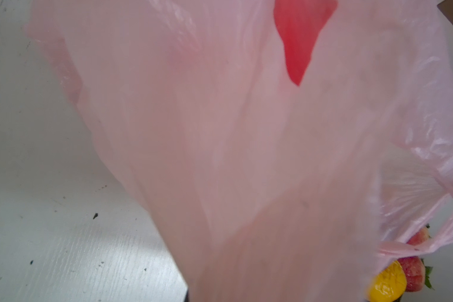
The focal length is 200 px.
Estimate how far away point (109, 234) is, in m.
0.180
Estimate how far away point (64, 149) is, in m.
0.171
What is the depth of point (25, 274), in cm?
15.6
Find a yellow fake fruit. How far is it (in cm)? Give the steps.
Location: (387, 289)
Opposite edges: (369, 301), (404, 273)
Size in the image = √((404 - 369)² + (301 - 273)²) = 45 px
Physical size ≈ 5.1 cm
Depth = focal length × physical size / size in the image = 200 × 5.1 / 45 = 22.7 cm
